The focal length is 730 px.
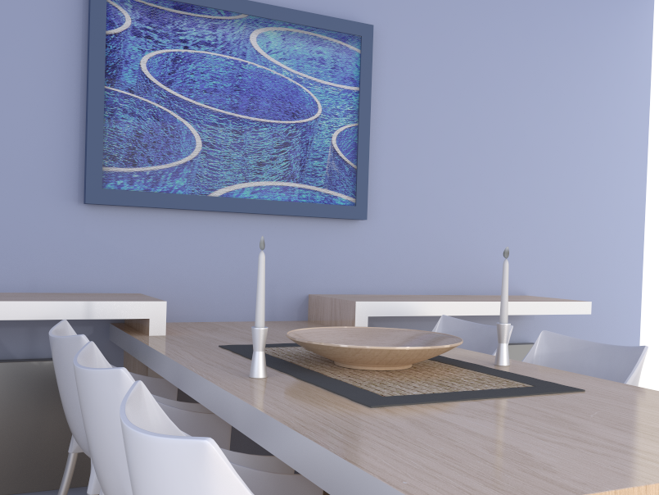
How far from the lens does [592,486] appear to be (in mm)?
985

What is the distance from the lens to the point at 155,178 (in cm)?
296

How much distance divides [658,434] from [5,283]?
93.1 inches

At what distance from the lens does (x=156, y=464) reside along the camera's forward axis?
3.17ft

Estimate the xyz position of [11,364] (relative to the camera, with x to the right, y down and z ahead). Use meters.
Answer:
(-1.19, 0.44, 2.72)

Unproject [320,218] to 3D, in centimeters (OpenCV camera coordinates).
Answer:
(-4, -13, 336)

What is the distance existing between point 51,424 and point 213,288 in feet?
2.74

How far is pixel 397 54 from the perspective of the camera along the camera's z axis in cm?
354

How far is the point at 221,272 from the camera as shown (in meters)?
3.15

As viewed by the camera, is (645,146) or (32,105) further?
(645,146)

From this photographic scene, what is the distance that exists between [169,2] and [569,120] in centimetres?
225

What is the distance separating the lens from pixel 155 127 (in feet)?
9.71

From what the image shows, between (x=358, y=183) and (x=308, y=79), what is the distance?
0.52 m

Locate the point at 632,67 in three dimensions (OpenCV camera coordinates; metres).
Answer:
(1.76, -1.04, 4.24)

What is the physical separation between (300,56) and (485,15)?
44.5 inches

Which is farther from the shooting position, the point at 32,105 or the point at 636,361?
the point at 32,105

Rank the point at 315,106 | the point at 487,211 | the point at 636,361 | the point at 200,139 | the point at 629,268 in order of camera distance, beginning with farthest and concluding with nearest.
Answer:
1. the point at 629,268
2. the point at 487,211
3. the point at 315,106
4. the point at 200,139
5. the point at 636,361

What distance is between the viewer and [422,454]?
112 cm

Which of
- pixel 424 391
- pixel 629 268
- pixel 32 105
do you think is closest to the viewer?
pixel 424 391

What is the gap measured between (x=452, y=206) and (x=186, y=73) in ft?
4.84

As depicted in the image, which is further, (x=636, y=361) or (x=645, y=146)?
(x=645, y=146)

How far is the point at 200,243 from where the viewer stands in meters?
3.12

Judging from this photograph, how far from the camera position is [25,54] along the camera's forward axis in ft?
9.23
